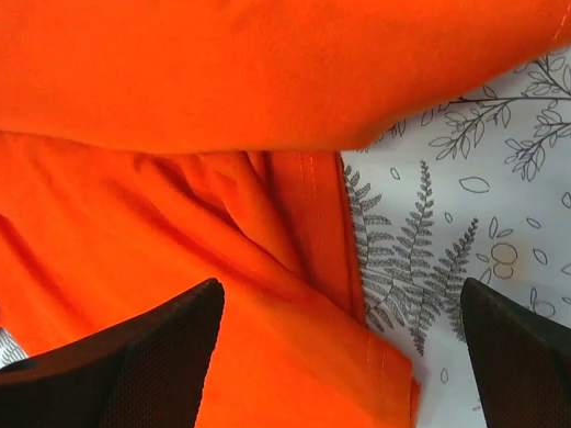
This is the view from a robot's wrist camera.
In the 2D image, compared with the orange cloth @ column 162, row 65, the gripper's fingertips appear lower.
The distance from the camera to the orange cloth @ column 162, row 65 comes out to 169 millimetres.
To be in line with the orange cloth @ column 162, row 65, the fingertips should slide 71 millimetres to the left.
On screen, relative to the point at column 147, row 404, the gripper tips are higher.
